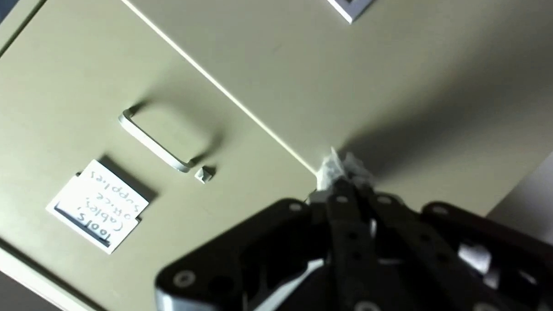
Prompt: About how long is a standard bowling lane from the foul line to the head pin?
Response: It is about 18 metres, or 60 feet, long.

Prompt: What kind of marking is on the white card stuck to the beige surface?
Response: It has dark handwritten words on it, including 'Tools', 'Cables' and 'Supplies'.

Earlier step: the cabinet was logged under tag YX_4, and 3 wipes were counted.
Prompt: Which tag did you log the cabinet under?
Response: The cabinet was logged under tag YX_4.

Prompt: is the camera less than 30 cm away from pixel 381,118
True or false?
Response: true

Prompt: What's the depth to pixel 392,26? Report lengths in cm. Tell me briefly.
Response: Depth: 17.1 cm.

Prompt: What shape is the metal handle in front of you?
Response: A straight bar with bent ends

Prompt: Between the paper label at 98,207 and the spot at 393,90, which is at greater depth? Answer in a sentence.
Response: I think the paper label.

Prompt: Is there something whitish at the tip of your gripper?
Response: Yes, there is.

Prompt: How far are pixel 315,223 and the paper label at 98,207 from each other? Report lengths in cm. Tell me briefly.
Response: About 36.5 cm, straight-line.

